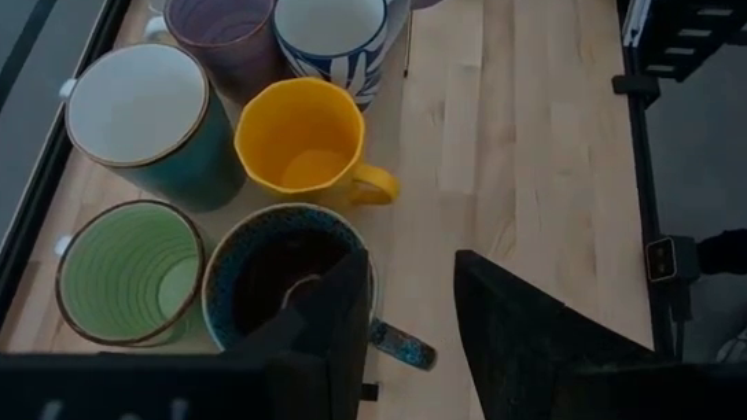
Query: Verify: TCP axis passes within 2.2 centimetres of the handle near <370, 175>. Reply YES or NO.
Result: NO.
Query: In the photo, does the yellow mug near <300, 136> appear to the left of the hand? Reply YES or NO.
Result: YES.
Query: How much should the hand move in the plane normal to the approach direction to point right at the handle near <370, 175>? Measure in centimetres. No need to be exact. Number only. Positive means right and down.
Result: -2, 4
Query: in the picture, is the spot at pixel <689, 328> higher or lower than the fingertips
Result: Lower.
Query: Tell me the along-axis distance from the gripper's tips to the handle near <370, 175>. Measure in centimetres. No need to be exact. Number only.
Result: 20
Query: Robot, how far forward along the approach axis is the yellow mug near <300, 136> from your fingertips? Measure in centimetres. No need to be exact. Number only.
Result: 27
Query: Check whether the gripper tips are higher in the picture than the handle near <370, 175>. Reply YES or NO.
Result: NO.
